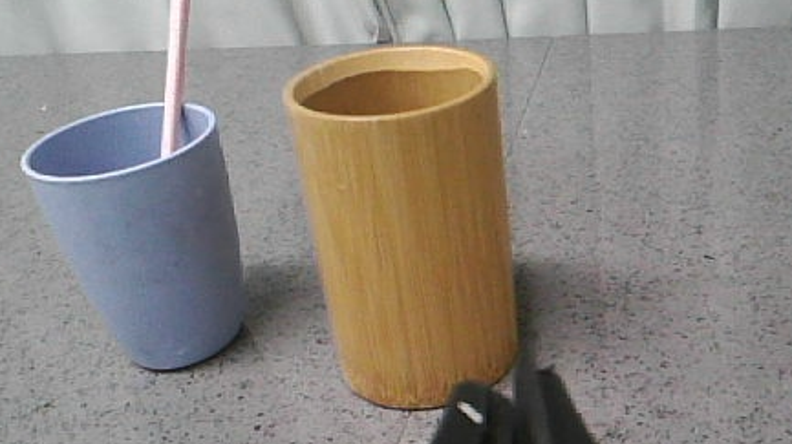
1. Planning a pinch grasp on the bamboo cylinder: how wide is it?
0.078 metres
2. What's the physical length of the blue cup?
0.122 metres
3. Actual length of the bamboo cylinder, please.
0.152 metres
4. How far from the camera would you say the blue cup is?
0.366 metres
